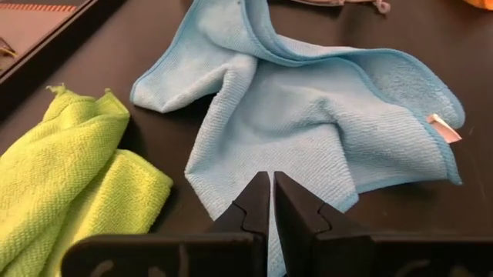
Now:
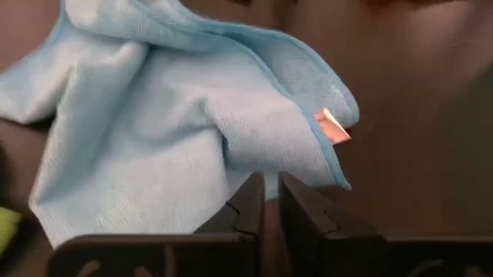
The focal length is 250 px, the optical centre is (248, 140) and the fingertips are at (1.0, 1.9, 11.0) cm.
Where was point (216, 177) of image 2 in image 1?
[338, 161]
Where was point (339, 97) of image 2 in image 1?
[446, 103]
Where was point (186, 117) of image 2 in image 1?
[306, 113]
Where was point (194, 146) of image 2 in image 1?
[315, 137]
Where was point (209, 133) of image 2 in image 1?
[327, 127]
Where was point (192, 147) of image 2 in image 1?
[316, 135]
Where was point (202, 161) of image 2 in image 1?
[324, 149]
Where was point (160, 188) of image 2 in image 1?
[288, 167]
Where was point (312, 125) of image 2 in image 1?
[425, 125]
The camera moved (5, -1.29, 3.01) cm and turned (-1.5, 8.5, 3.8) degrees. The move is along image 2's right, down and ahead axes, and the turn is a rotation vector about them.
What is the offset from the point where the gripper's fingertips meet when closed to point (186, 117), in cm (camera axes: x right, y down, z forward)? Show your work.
Match in image 1: (306, 113)
Lens distortion: small
With the camera's turn undone = (306, 113) rotated by (1.5, -8.5, -3.8) degrees = (266, 105)
Parallax in x = 266 − 186 = 80 px
Pixels from centre = 266 − 248 = 18 px
Depth = (focal length × move right − pixels from centre × move ahead) ÷ parallax = (250 × 5 − 18 × 3.01) ÷ 80 = (1250 − 54.18) ÷ 80 = 1195.82 ÷ 80 = 14.9 cm
Right of the camera = (x − centre x) × depth ÷ focal length = (186 − 248) × 14.9 ÷ 250 = -3.7 cm
Down from the camera = (y − centre y) × depth ÷ focal length = (117 − 140) × 14.9 ÷ 250 = -1.4 cm
Offset = (right, down, depth) − fingertips = (-3.7, -1.4, 14.9) − (1.0, 1.9, 11.0) = (-4.7, -3.3, 3.9) cm
Would the fingertips close on that exact spot? no
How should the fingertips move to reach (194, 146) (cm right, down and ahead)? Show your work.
Match in image 1: (315, 137)
Lens distortion: small
With the camera's turn undone = (315, 137) rotated by (1.5, -8.5, -3.8) degrees = (276, 128)
Parallax in x = 276 − 194 = 82 px
Pixels from centre = 276 − 248 = 28 px
Depth = (focal length × move right − pixels from centre × move ahead) ÷ parallax = (250 × 5 − 28 × 3.01) ÷ 82 = (1250 − 84.28) ÷ 82 = 1165.72 ÷ 82 = 14.2 cm
Right of the camera = (x − centre x) × depth ÷ focal length = (194 − 248) × 14.2 ÷ 250 = -3.1 cm
Down from the camera = (y − centre y) × depth ÷ focal length = (146 − 140) × 14.2 ÷ 250 = 0.3 cm
Offset = (right, down, depth) − fingertips = (-3.1, 0.3, 14.2) − (1.0, 1.9, 11.0) = (-4.1, -1.6, 3.2) cm
Would the fingertips close on that exact spot? no
